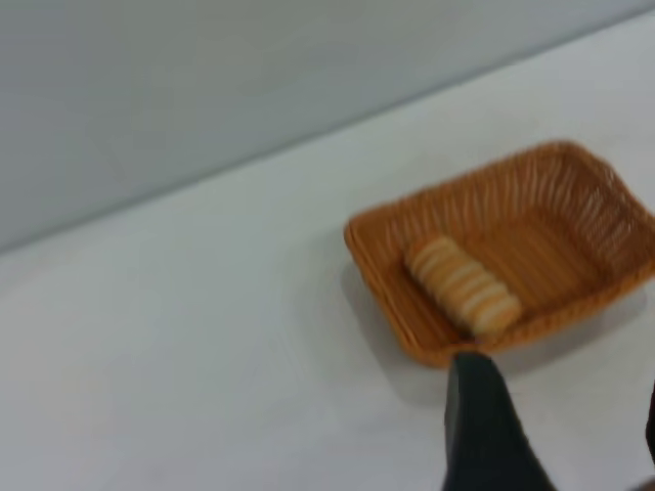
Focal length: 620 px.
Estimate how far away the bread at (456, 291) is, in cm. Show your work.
Actual size ≈ 6.3 cm
Edges: (440, 307), (483, 265)
Apparent size = sqrt((483 - 440)^2 + (307 - 265)^2) = 60 px
Depth = focal length * actual size / apparent size = 620 * 6.3 / 60 = 65.1 cm
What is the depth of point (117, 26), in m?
0.665
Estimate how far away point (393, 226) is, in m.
0.690
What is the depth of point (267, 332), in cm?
68.3
